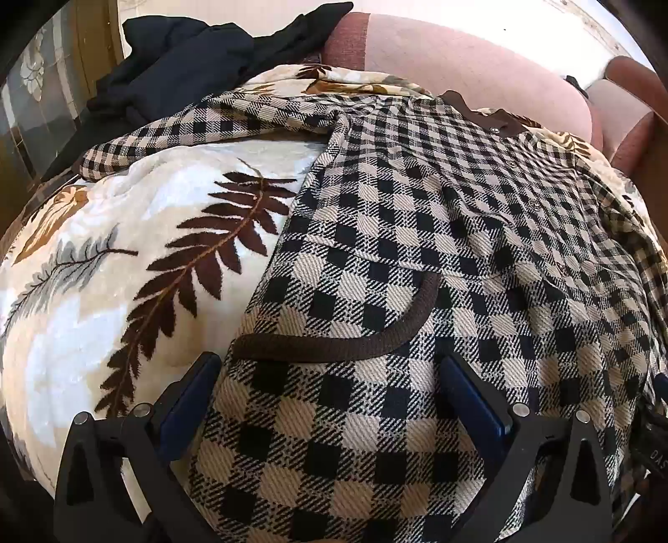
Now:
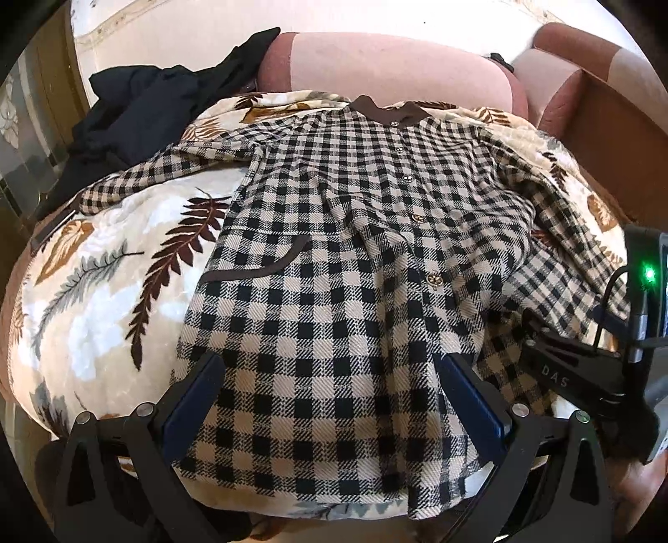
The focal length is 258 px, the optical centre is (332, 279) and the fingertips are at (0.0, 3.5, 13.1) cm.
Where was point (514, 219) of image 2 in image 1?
[639, 286]
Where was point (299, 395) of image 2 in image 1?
out of view
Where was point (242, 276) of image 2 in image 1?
[332, 355]
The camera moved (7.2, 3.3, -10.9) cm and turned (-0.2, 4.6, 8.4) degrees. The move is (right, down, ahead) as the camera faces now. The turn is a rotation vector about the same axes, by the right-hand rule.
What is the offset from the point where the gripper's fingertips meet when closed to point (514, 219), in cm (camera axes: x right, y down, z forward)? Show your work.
In image 1: (639, 286)
Lens distortion: too large to triangulate
Estimated depth: about 23.7 cm
Right of the camera: about 21.0 cm
Down from the camera: about -7.0 cm
From the fingertips = (right, down, depth) - fingertips = (21.0, -7.0, 23.7) - (0.0, 3.5, 13.1) = (21.0, -10.5, 10.6) cm
Between the fingers? no
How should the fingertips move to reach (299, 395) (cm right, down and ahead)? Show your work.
In image 1: out of view, so can't triangulate
Estimated depth: about 15.9 cm
Right of the camera: about -2.2 cm
Down from the camera: about 7.7 cm
From the fingertips = (right, down, depth) - fingertips = (-2.2, 7.7, 15.9) - (0.0, 3.5, 13.1) = (-2.2, 4.2, 2.8) cm
Between the fingers? no
